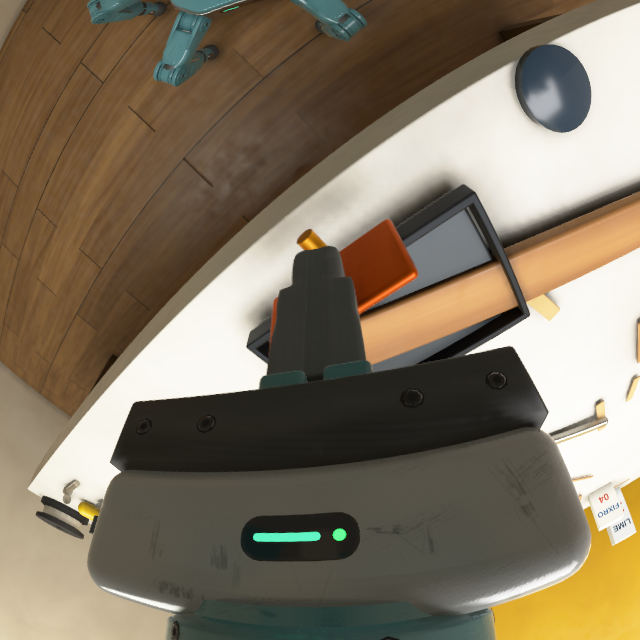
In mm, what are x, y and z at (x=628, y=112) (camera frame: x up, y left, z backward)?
(165, -245, -140)

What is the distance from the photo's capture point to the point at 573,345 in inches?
11.46

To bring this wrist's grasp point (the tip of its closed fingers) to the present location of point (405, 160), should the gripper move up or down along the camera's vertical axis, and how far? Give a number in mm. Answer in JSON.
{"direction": "up", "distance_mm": 82}

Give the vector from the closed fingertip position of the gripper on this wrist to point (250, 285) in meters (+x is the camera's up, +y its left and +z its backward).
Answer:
(0.006, 0.055, -0.099)

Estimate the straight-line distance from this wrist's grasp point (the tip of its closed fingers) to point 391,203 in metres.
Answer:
0.094

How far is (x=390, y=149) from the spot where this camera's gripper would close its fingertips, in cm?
10.3

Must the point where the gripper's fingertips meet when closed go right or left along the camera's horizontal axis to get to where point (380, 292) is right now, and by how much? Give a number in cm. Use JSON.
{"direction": "right", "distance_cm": 2.6}

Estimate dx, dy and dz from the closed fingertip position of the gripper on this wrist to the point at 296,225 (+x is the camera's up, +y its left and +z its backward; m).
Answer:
(0.044, 0.017, -0.069)

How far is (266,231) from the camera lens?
22.6 cm

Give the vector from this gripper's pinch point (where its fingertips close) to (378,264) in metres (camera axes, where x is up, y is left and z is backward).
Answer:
(0.005, -0.027, -0.002)

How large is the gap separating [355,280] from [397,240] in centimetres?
2.9

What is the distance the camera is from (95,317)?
121.3 cm

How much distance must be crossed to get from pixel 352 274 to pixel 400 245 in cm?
2.8

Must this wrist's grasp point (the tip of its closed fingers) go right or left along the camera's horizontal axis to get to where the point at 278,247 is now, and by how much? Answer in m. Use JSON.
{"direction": "left", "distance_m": 0.031}

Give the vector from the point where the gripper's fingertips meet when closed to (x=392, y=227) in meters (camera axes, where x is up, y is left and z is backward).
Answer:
(0.028, -0.037, -0.014)

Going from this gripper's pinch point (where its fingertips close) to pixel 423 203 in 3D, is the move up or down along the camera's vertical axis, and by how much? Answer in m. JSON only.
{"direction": "up", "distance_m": 0.059}

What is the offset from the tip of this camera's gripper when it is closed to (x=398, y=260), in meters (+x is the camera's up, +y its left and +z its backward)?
(0.006, -0.035, 0.006)

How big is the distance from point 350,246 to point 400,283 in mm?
53

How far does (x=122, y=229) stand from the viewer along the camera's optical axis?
97.3cm

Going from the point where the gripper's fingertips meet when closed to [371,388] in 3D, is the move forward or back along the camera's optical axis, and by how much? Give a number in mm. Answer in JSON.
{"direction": "back", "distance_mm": 87}
